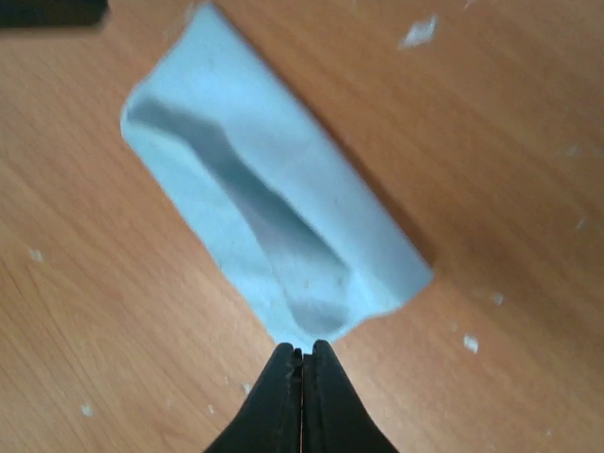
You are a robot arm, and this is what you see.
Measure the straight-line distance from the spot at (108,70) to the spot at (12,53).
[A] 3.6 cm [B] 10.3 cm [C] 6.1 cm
[C] 6.1 cm

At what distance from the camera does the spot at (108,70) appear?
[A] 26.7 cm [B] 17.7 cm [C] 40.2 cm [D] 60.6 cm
[B] 17.7 cm

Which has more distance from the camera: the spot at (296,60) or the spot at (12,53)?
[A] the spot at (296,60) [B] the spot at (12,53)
[B] the spot at (12,53)

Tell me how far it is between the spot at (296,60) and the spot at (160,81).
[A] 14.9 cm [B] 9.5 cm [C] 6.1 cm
[C] 6.1 cm

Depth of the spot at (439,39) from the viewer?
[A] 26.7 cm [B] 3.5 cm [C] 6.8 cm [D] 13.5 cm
[D] 13.5 cm

